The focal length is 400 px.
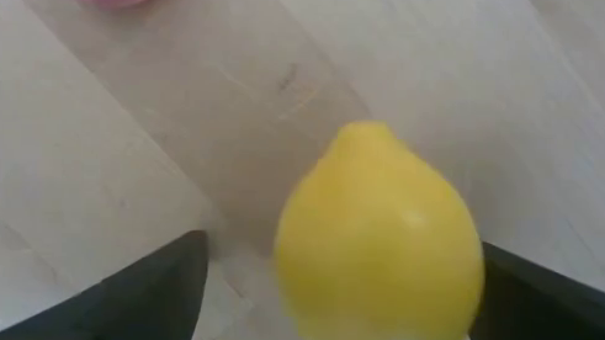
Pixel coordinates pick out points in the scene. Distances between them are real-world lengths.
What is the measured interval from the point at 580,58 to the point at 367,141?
0.06 m

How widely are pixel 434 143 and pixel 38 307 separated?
0.12m

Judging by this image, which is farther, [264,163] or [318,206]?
[264,163]

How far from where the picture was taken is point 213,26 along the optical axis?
0.315 ft

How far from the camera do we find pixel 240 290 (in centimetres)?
10.6

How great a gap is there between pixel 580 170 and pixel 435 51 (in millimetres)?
50

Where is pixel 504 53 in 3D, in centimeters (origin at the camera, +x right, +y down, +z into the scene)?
(4.9, -2.8, 9.8)

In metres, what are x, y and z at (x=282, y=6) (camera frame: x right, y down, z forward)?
(-0.005, -0.039, 0.096)

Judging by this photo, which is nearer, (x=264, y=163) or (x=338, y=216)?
(x=338, y=216)

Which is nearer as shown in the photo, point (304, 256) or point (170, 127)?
point (304, 256)

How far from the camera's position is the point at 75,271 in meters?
0.10

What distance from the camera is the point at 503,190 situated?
10.4 cm

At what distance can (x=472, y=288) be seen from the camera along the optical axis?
7.7 centimetres

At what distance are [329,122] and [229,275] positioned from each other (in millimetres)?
48

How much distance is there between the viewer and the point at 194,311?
0.284 feet

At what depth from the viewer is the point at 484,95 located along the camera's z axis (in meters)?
0.10

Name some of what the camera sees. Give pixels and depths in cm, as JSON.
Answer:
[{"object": "yellow lemon", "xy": [377, 251], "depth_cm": 7.2}]

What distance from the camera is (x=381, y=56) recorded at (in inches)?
3.85
